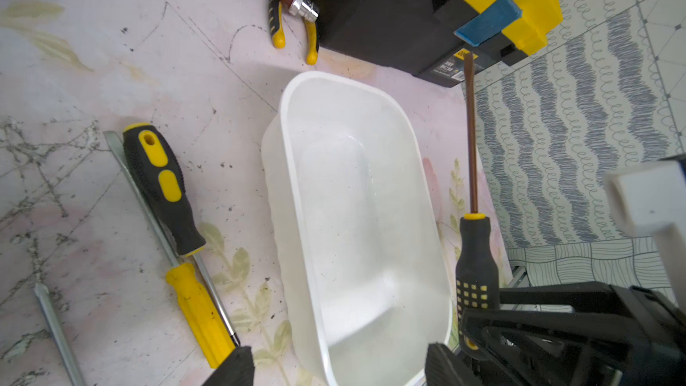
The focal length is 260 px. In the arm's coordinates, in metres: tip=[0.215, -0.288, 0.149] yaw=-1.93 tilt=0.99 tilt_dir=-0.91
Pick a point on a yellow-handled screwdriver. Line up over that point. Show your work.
Yellow-handled screwdriver: pixel (199, 311)
Where the gripper would land: (228, 333)
Error right in the image ≈ -0.024 m
Error up in the image ≈ 0.015 m
Image right, in the arm's axes = (cos(yaw), sin(yaw)) = (cos(-1.93), sin(-1.93)) = (-0.352, -0.936)
Image up, in the arm's axes = (-sin(yaw), cos(yaw)) = (0.936, -0.352)
Move = error right × image right + error up × image up = -0.024 × (-0.352, -0.936) + 0.015 × (0.936, -0.352) = (0.022, 0.017) m
Goal = tip + move = (0.215, -0.288) + (0.022, 0.017) = (0.237, -0.271) m
Distance to move = √(0.022² + 0.017²) = 0.028 m
Lined up before moving (within 0.02 m)? 0.028 ≥ 0.02, so no
